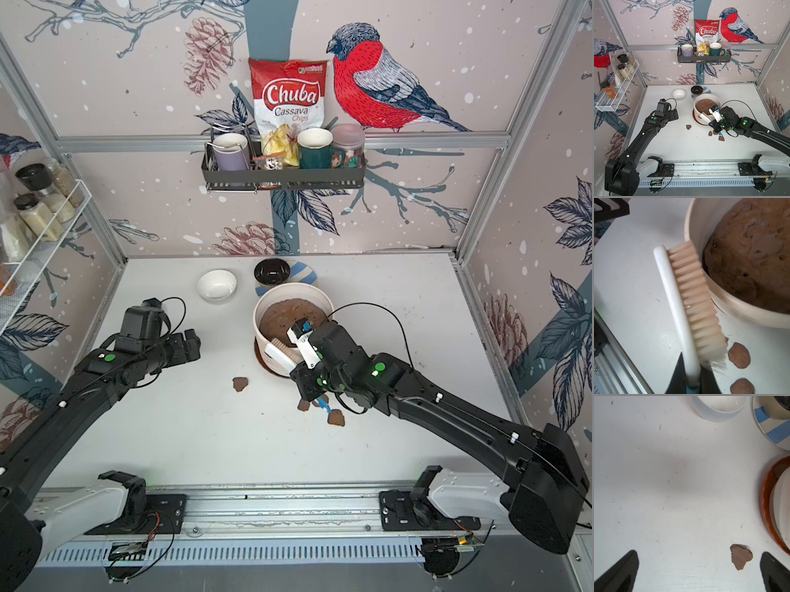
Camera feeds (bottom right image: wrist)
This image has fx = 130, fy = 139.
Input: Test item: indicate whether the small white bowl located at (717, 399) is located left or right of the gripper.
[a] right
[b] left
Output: a
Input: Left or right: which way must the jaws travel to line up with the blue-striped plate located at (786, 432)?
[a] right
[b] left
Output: a
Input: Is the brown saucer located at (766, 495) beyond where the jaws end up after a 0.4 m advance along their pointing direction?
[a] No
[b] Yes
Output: a
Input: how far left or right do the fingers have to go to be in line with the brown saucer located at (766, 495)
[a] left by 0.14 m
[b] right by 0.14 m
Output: b
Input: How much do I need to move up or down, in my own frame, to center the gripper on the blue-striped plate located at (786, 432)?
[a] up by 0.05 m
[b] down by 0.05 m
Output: a
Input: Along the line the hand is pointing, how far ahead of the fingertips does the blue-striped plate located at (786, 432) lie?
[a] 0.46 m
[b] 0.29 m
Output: b
